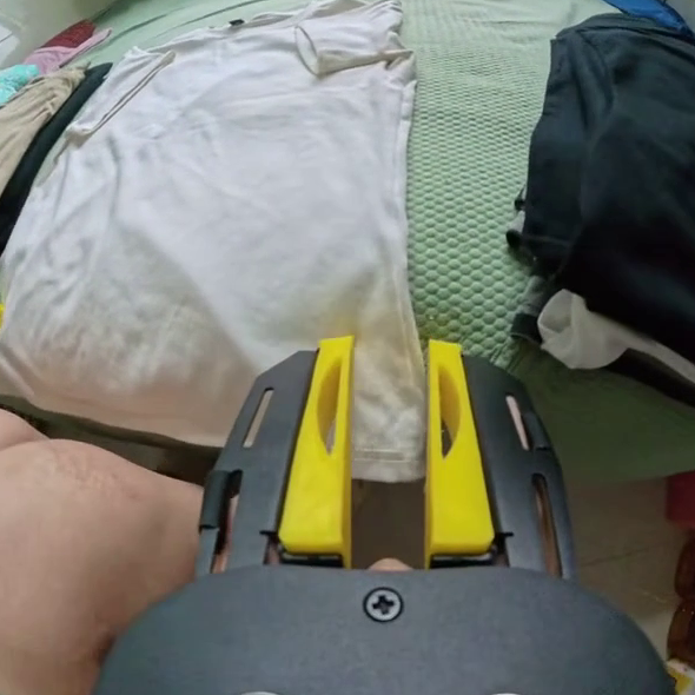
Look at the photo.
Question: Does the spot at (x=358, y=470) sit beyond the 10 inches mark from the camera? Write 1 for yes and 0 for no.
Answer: 0

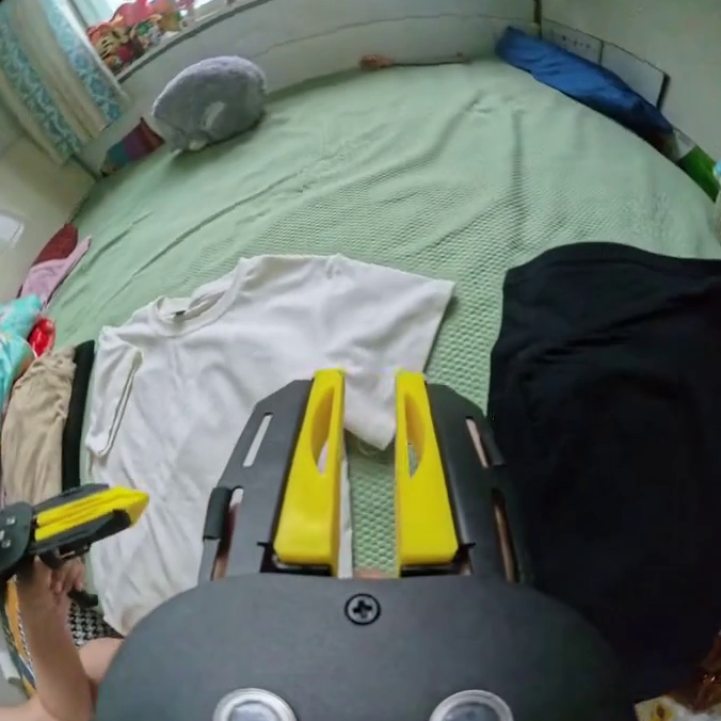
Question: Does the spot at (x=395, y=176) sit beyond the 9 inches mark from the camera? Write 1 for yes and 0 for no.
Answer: 1

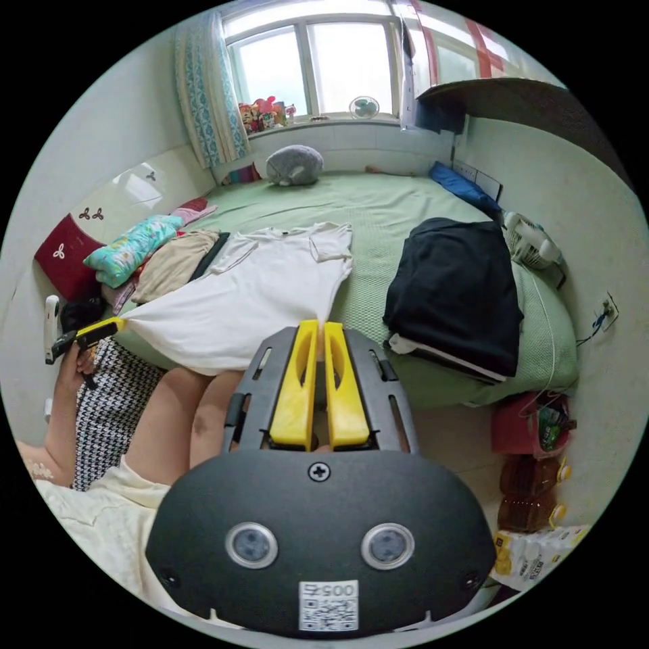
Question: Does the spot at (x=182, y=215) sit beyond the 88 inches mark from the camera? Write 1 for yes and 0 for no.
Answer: 0

